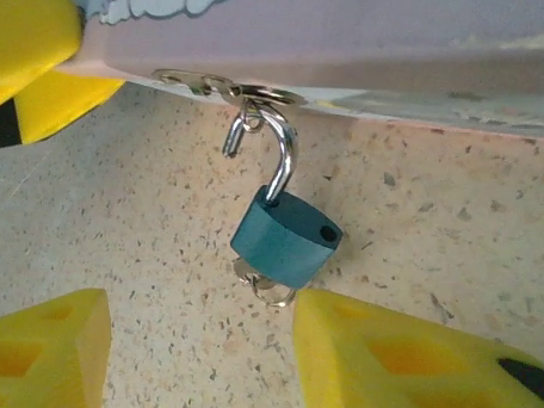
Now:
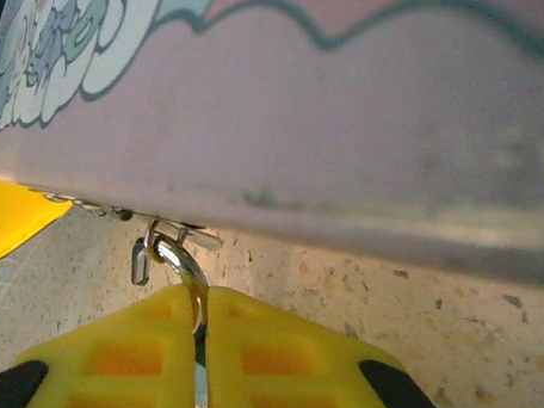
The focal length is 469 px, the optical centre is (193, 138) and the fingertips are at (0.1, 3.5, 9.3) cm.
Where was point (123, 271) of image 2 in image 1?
[159, 157]
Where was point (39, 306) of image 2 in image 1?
[60, 198]
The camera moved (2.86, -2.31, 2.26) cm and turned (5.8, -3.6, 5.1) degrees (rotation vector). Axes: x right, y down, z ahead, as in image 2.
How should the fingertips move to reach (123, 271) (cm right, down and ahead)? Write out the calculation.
Match in image 1: (159, 157)
Lens distortion: small
Without the rotation = (159, 157) rotated by (-5.8, 3.6, -5.1) degrees = (192, 206)
Shift in x = 192 − 123 = 69 px
Pixels from centre = 192 − 193 = -1 px
Depth = (focal length × move right − pixels from centre × move ahead) ÷ shift = (469 × 2.86 − (-1) × 2.26) ÷ 69 = (1341.34 − (-2.26)) ÷ 69 = 1343.6 ÷ 69 = 19.5 cm
Right of the camera = (x − centre x) × depth ÷ focal length = (123 − 193) × 19.5 ÷ 469 = -2.9 cm
Down from the camera = (y − centre y) × depth ÷ focal length = (271 − 138) × 19.5 ÷ 469 = 5.5 cm
Offset = (right, down, depth) − fingertips = (-2.9, 5.5, 19.5) − (0.1, 3.5, 9.3) = (-3.0, 2.0, 10.2) cm
Would the fingertips close on that exact spot? no
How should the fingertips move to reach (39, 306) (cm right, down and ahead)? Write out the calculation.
Match in image 1: (60, 198)
Lens distortion: small
Without the rotation = (60, 198) rotated by (-5.8, 3.6, -5.1) degrees = (97, 256)
Shift in x = 97 − 39 = 58 px
Pixels from centre = 97 − 193 = -96 px
Depth = (focal length × move right − pixels from centre × move ahead) ÷ shift = (469 × 2.86 − (-96) × 2.26) ÷ 58 = (1341.34 − (-216.96)) ÷ 58 = 1558.3 ÷ 58 = 26.9 cm
Right of the camera = (x − centre x) × depth ÷ focal length = (39 − 193) × 26.9 ÷ 469 = -8.8 cm
Down from the camera = (y − centre y) × depth ÷ focal length = (306 − 138) × 26.9 ÷ 469 = 9.6 cm
Offset = (right, down, depth) − fingertips = (-8.8, 9.6, 26.9) − (0.1, 3.5, 9.3) = (-8.9, 6.1, 17.6) cm
Would the fingertips close on that exact spot? no
